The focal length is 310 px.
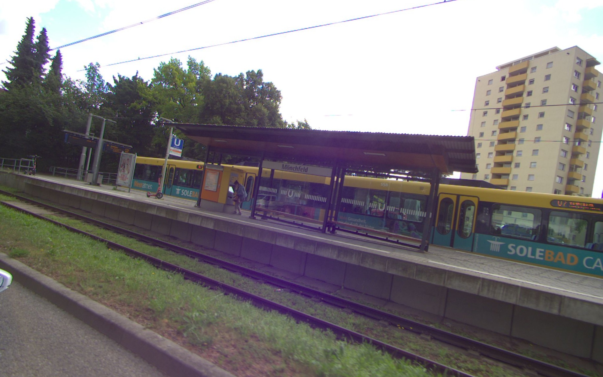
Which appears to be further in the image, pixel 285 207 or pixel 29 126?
pixel 29 126

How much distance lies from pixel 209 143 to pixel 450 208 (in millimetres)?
10511

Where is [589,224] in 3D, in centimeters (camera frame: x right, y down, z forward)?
(1103, 103, 1194)

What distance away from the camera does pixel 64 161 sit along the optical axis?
3518 centimetres

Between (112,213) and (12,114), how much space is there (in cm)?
2512

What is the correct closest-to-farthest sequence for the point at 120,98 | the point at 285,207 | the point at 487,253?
the point at 487,253 < the point at 285,207 < the point at 120,98

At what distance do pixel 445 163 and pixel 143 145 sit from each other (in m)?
40.6

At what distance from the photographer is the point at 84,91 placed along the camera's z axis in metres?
38.3

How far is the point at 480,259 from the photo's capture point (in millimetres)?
9491

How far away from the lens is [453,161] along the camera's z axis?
29.4 feet

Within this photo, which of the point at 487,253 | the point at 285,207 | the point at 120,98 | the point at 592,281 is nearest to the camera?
the point at 592,281

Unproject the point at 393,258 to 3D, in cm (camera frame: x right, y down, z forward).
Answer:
(198, 128, 674)

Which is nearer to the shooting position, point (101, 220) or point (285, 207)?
point (101, 220)

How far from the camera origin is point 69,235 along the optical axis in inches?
328

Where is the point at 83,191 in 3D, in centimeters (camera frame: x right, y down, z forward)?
(-996, -26, 1403)

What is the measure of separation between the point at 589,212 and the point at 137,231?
15.7m

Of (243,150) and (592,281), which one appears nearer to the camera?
(592,281)

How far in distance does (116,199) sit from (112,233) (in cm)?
245

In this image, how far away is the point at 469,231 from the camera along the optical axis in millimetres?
11867

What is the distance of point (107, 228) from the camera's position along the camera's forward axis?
11428 millimetres

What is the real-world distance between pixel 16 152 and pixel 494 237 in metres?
41.9

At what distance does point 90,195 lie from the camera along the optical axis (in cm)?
1363

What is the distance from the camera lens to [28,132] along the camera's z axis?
103 feet
